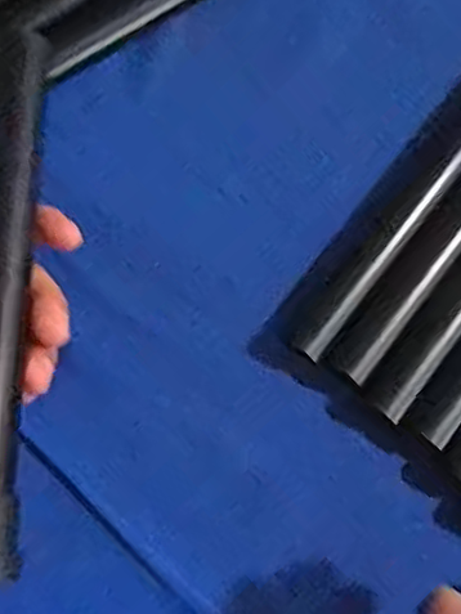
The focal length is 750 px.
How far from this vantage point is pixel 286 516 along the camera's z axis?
385mm

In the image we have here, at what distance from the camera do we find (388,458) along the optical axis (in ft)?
1.24

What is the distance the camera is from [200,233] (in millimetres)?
408

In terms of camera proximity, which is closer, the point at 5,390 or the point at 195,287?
the point at 5,390

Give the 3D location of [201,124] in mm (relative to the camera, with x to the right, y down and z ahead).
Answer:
(-16, -103, 423)

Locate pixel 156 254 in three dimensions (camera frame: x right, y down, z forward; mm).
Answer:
(-39, -28, 403)

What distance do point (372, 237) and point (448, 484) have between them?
132 millimetres

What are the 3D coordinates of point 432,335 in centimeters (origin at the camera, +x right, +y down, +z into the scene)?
(10.3, 1.4, 37.7)

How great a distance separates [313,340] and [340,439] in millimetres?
53

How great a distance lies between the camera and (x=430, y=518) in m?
0.37

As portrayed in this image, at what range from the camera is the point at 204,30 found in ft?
1.41

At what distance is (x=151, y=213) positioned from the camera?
1.331 ft

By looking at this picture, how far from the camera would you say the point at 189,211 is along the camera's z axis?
40.9cm

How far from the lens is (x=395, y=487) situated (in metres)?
0.38

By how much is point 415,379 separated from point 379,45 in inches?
7.75

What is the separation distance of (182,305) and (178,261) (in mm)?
24

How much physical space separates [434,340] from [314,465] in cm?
8.8

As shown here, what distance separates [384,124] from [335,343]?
0.13 m

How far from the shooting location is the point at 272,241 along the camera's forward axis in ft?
1.34
